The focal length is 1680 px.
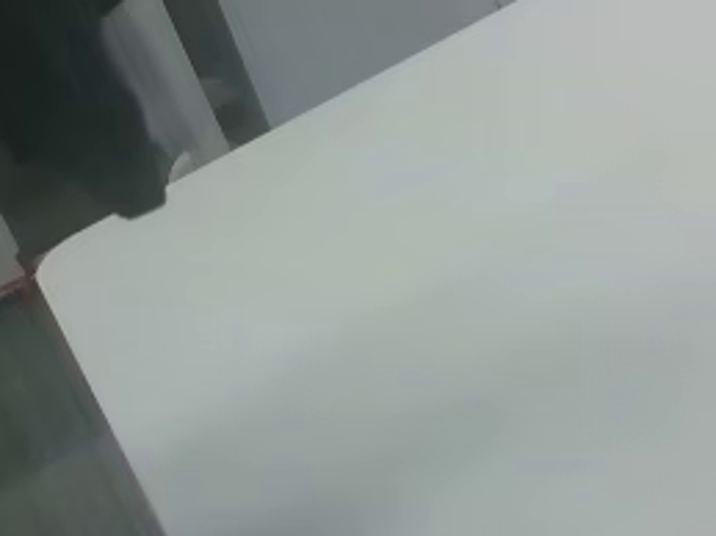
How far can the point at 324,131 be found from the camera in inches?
31.55

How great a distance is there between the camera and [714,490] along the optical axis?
1.685ft

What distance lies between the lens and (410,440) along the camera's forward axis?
579 millimetres

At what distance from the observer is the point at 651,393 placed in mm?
562

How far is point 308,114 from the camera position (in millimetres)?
824

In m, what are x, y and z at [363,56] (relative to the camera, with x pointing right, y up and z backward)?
(0.006, 0.223, -1.786)

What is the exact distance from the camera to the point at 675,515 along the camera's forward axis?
51.0 centimetres

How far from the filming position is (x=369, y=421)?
1.957ft

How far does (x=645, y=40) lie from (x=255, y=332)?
23.7 cm

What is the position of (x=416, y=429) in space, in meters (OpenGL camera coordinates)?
(0.020, -0.056, -0.583)

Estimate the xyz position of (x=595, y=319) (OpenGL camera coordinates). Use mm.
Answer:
(84, -18, -606)

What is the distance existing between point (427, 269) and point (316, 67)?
1.241 m

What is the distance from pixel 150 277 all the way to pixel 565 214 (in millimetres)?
185

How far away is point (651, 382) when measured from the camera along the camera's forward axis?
1.857 feet

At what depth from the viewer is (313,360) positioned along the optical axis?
0.640m

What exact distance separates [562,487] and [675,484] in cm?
3.5

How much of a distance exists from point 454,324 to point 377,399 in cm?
4.5
